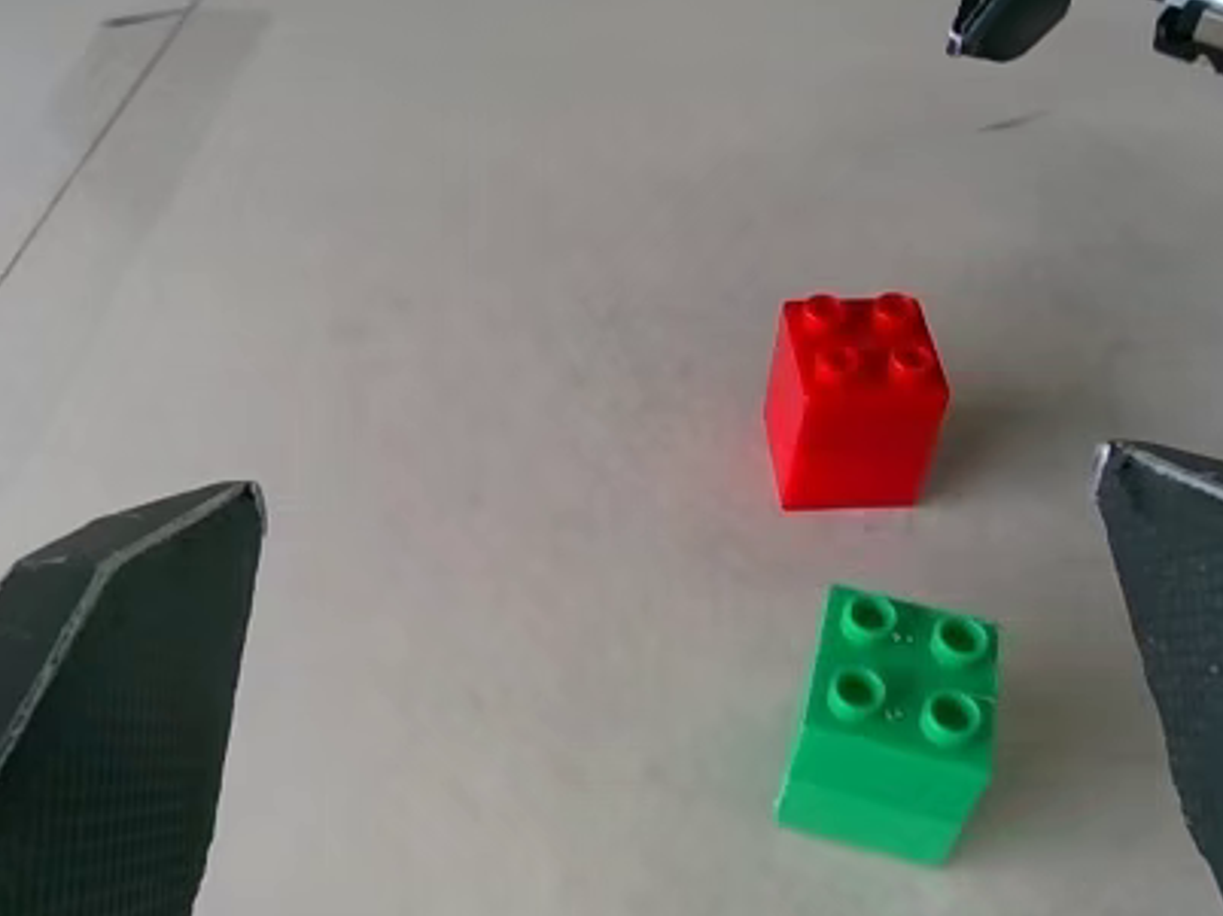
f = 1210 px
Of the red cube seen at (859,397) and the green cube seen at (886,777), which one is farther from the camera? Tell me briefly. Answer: Probably the red cube.
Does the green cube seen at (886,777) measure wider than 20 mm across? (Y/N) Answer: Y
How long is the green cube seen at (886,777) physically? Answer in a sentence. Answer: I'd put the green cube seen at (886,777) at 44 mm.
